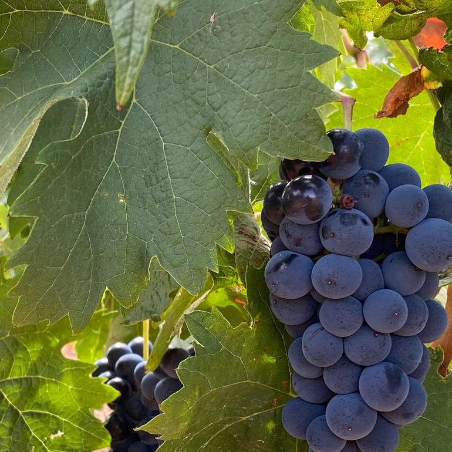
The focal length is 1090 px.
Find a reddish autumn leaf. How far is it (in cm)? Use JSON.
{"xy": [402, 94], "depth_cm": 38.2}
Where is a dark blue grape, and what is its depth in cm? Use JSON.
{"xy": [433, 245], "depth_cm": 30.6}
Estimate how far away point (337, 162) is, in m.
0.312
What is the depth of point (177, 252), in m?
0.328
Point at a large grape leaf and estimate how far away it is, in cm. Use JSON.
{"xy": [266, 390], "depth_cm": 34.4}
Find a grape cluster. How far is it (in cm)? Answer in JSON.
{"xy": [137, 391], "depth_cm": 42.5}
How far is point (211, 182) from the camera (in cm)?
32.5
